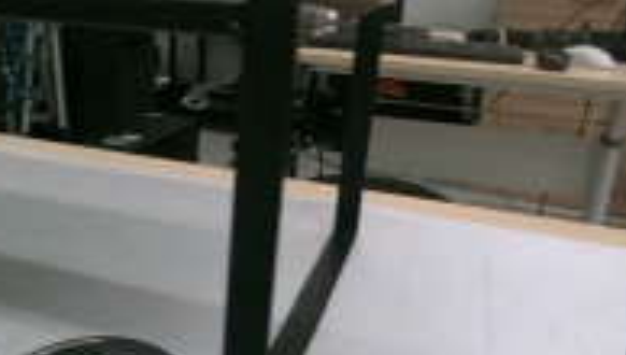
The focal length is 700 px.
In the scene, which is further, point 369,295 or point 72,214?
point 72,214

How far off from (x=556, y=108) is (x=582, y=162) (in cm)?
47.4

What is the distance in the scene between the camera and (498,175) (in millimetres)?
1815

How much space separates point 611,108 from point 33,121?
73.07 inches

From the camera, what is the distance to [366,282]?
369 mm

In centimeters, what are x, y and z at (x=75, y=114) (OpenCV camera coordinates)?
(-88.8, -23.6, 254.0)

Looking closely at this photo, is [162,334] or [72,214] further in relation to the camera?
[72,214]

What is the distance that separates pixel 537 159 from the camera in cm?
179.2

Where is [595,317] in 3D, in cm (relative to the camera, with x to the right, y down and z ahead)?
(13.5, 6.8, 35.5)

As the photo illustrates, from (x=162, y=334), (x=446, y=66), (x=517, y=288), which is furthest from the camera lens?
(x=446, y=66)

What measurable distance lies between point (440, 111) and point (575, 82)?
3.543ft

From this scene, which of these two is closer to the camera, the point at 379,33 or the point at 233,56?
the point at 379,33

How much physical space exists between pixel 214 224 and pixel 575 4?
218.1cm

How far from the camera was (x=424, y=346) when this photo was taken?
31.4 cm

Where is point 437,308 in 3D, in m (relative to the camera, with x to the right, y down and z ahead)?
(0.059, 0.064, 0.351)

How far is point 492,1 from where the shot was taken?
9.169ft

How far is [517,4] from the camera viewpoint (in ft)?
7.73

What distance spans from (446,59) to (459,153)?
0.45 meters

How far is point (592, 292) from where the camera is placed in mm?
384

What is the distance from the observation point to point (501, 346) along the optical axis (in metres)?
0.32

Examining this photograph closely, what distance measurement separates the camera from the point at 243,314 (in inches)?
8.37

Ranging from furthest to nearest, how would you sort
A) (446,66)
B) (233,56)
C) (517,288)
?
(233,56)
(446,66)
(517,288)

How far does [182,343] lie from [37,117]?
2395 millimetres
